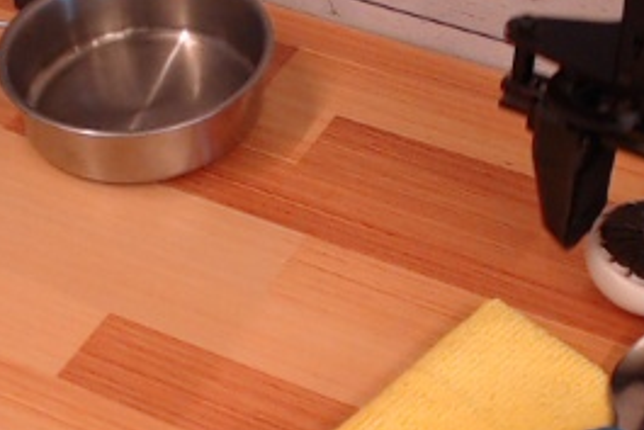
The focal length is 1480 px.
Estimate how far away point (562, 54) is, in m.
0.41
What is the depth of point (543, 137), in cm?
42.9
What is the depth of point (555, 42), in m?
0.42
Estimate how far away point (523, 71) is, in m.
0.43
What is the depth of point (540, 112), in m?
0.42
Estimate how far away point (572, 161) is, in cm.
42.8
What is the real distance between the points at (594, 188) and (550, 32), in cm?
5.7
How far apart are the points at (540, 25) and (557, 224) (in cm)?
6.2
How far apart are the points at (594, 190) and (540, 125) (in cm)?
4.1
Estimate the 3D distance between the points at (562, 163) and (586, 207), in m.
0.03
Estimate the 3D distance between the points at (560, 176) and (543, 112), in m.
0.02
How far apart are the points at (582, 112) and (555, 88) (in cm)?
1.0
